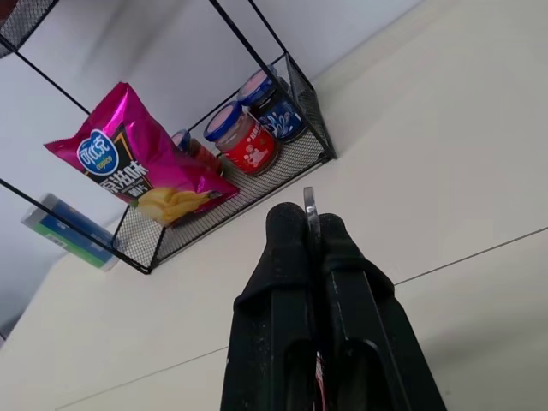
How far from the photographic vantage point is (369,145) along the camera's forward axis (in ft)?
1.11

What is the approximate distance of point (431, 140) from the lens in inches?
11.46

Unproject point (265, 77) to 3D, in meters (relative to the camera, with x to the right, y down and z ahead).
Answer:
(-0.006, -0.153, 0.401)

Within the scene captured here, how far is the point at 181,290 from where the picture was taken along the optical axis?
389 millimetres

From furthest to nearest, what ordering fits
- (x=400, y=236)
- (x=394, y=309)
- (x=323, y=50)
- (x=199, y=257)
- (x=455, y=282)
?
1. (x=323, y=50)
2. (x=199, y=257)
3. (x=400, y=236)
4. (x=455, y=282)
5. (x=394, y=309)

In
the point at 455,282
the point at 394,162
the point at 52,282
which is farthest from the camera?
the point at 52,282

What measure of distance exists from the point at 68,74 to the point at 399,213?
0.55m

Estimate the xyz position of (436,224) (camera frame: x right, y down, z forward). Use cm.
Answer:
(11.6, 1.3, 23.5)

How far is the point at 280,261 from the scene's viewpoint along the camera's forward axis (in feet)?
0.24

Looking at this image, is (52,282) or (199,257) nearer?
(199,257)

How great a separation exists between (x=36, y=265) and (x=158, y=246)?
22.88 inches

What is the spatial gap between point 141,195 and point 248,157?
139 mm

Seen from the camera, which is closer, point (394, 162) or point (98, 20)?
point (394, 162)

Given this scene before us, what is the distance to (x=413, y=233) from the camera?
0.24 meters

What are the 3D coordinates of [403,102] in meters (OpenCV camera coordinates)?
(0.139, -0.108, 0.351)

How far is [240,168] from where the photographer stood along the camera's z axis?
0.43m

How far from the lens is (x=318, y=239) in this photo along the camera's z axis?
8.4 centimetres

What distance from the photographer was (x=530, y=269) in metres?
0.18

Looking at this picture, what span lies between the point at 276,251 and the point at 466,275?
170 millimetres

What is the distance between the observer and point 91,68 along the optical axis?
21.07 inches

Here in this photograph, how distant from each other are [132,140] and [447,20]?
39.5 centimetres

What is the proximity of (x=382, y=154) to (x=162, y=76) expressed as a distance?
0.39m

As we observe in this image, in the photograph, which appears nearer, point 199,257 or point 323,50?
point 199,257
